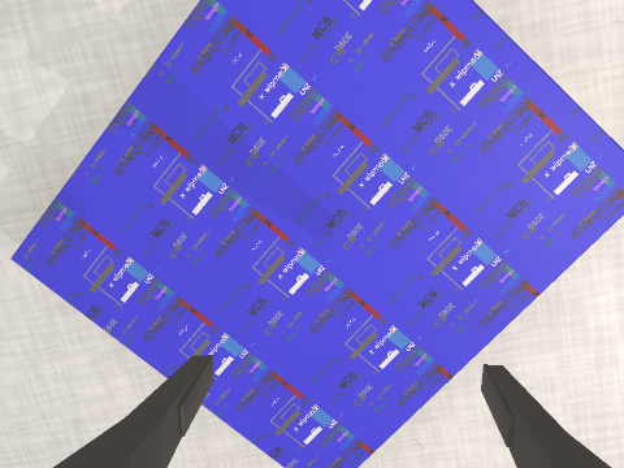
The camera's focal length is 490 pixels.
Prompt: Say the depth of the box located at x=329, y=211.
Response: about 20.2 cm

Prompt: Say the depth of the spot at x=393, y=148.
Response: about 19.3 cm

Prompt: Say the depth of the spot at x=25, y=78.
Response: about 22.7 cm

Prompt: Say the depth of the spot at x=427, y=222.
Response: about 19.8 cm

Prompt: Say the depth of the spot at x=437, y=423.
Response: about 24.4 cm

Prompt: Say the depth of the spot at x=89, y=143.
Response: about 23.0 cm

